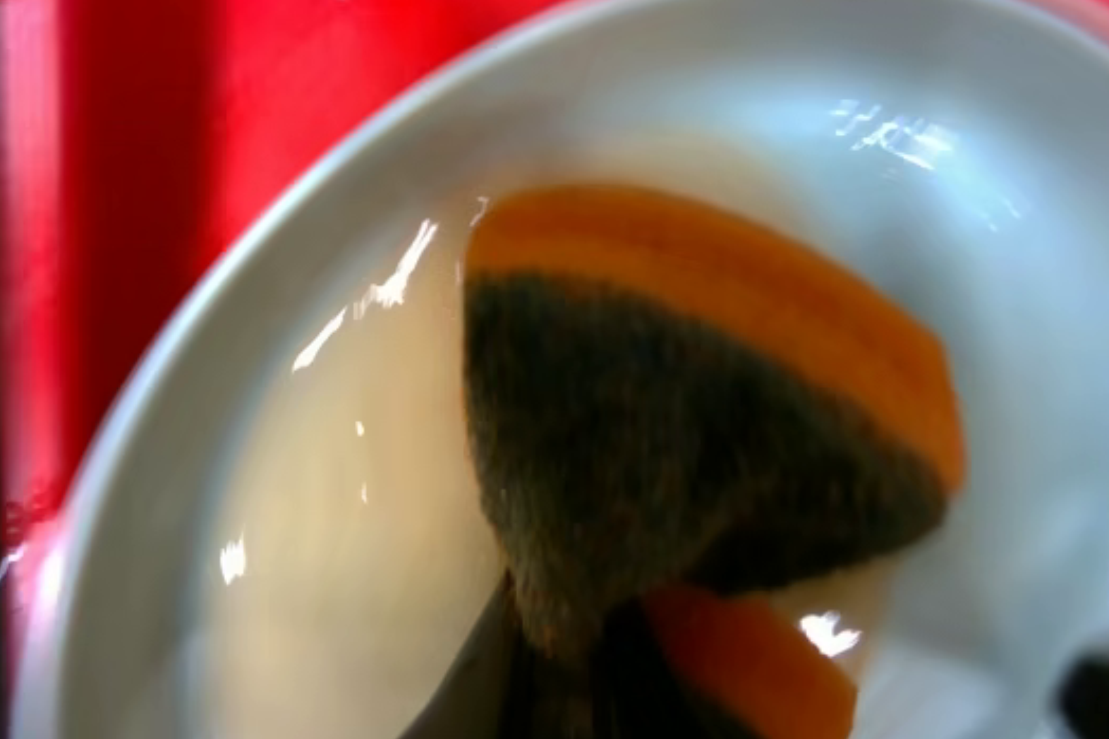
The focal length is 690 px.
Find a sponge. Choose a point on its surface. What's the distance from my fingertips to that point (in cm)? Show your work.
Where the fingertips would meet: at (560, 607), depth ≈ 9.5 cm
Sponge: at (714, 413), depth ≈ 10.5 cm
Forward = object depth − fingertip depth = 10.5 − 9.5 = 1.0 cm
Right of the fingertips ≈ 2.3 cm
Down from the fingertips ≈ -2.6 cm
Total distance = √(forward² + right² + down²) = √(1.0² + 2.3² + (-2.6)²) = 3.6 cm
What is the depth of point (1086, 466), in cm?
12.5
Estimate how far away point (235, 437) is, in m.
0.098
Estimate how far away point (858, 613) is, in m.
0.124
